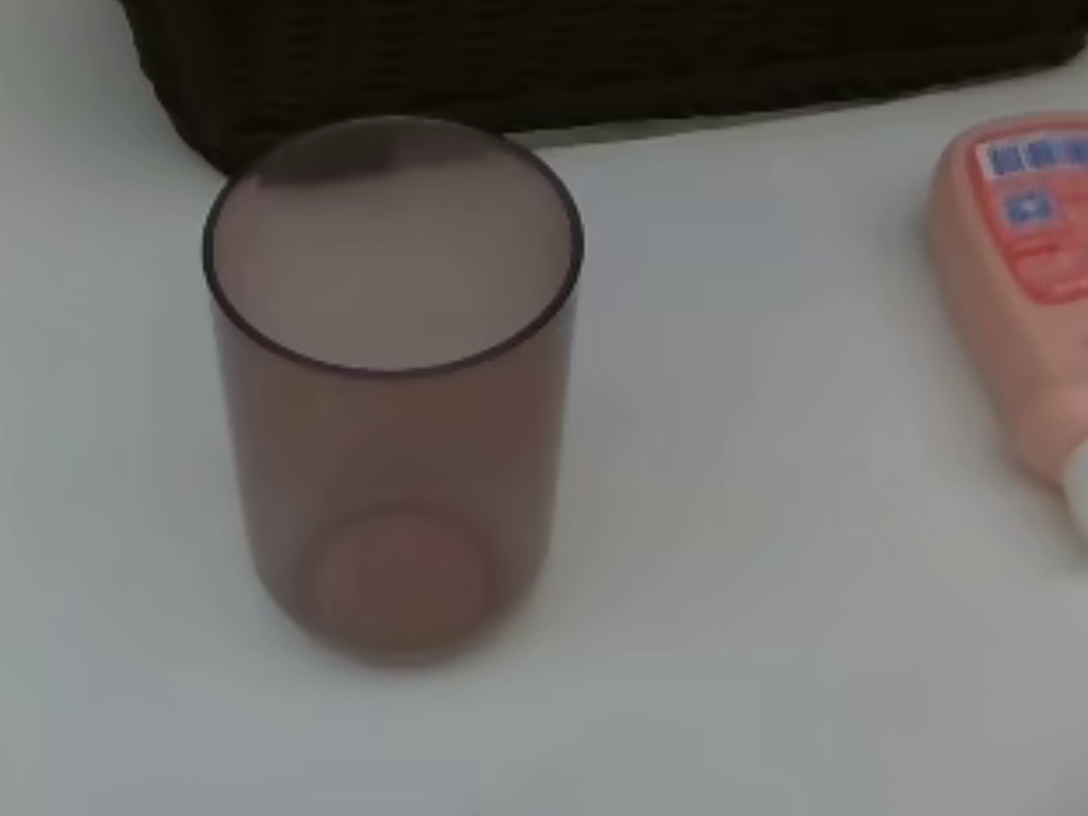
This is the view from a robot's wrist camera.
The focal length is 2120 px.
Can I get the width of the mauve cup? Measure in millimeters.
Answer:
about 62 millimetres
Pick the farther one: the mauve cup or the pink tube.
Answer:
the pink tube
